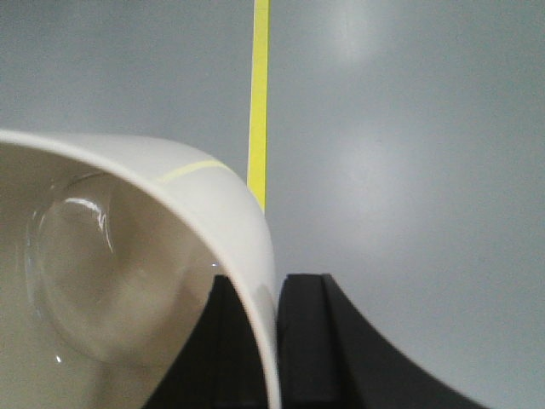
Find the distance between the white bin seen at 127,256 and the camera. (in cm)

Estimated at 17.9 cm.

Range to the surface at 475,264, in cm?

About 109.7 cm from the camera.

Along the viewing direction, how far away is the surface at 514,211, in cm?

The depth is 117.7 cm.

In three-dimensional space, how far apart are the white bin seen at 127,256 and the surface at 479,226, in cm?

116.3 cm

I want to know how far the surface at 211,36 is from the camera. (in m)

It's about 1.625 m away.

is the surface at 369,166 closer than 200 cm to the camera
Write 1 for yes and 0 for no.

1

